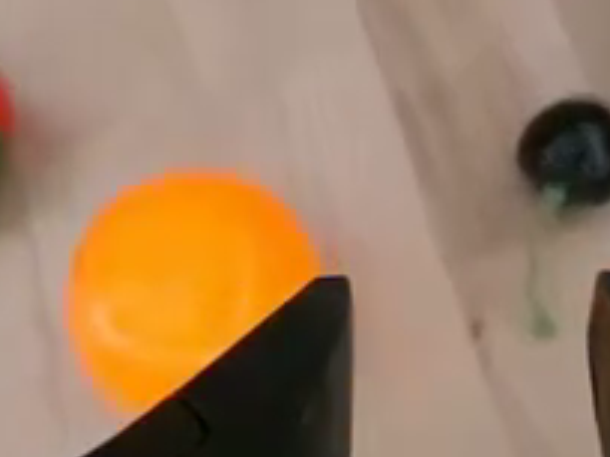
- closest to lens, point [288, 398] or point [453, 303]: point [288, 398]
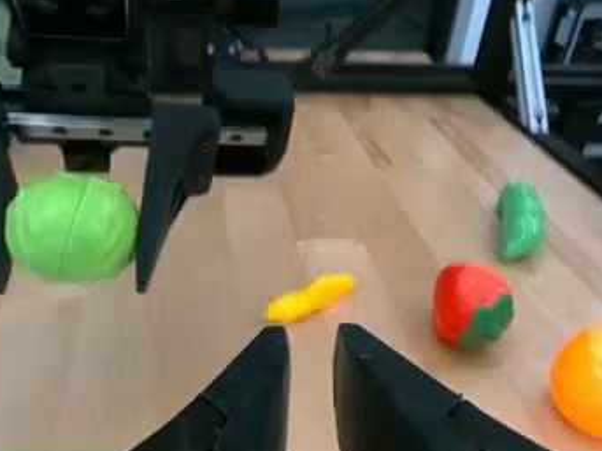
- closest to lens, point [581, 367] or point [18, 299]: point [581, 367]
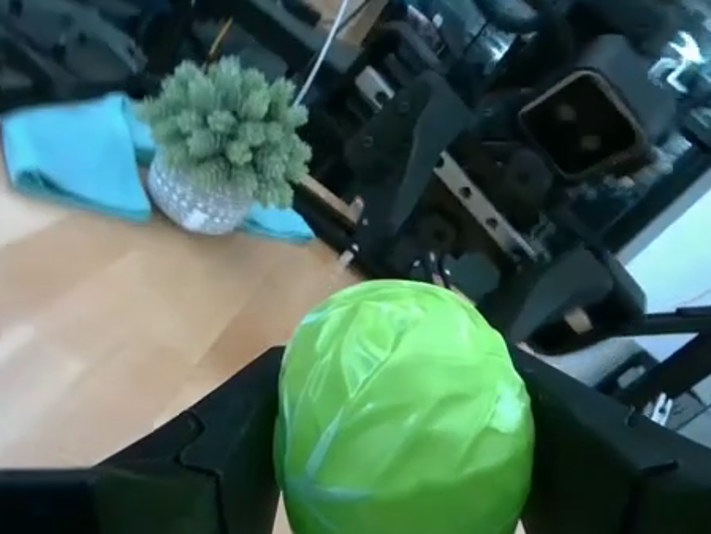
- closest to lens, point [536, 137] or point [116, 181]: point [536, 137]
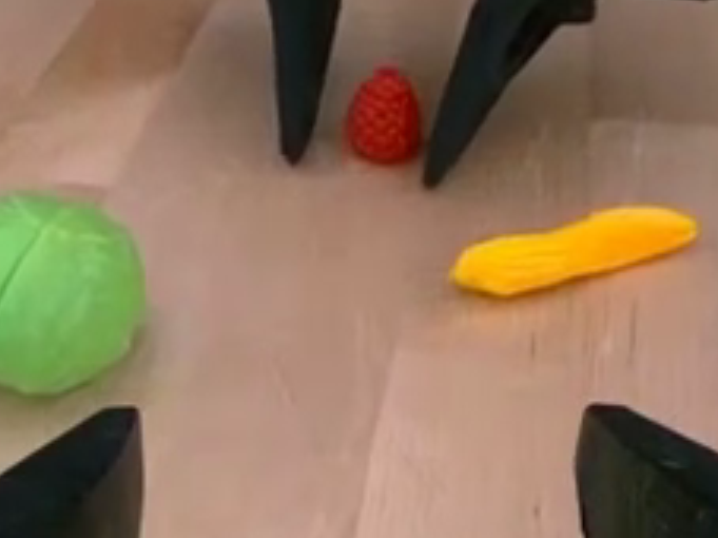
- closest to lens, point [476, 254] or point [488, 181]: point [476, 254]
